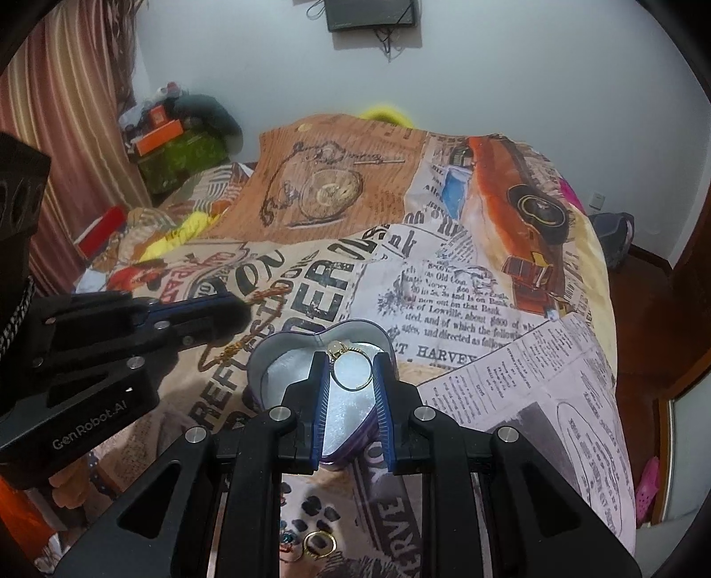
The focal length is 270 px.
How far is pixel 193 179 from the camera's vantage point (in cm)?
99.0

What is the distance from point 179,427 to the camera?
163 millimetres

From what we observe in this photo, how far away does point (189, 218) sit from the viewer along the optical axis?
595mm

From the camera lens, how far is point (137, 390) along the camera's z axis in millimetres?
64

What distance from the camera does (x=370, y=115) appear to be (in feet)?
3.763

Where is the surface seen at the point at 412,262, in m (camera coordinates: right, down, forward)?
(0.064, -0.031, 0.261)

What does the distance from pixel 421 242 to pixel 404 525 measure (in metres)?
0.311

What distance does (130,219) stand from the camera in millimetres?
799

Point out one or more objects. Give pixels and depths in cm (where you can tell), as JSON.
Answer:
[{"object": "pale stone", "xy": [351, 369], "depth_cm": 17.2}, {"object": "cord", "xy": [231, 351]}, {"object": "gold ring", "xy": [318, 545]}, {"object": "tin", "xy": [289, 347], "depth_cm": 19.3}]

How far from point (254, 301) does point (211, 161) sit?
5.246ft

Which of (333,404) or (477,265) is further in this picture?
(477,265)

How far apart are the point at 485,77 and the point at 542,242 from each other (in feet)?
3.186

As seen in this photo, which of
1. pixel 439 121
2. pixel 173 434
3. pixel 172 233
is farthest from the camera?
pixel 439 121

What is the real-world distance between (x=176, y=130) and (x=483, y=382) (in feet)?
5.387

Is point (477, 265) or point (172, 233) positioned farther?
point (172, 233)

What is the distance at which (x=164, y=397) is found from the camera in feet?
0.580

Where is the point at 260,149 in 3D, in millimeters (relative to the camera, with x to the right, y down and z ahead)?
(-221, -372, 611)

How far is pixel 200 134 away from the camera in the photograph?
48.73 inches
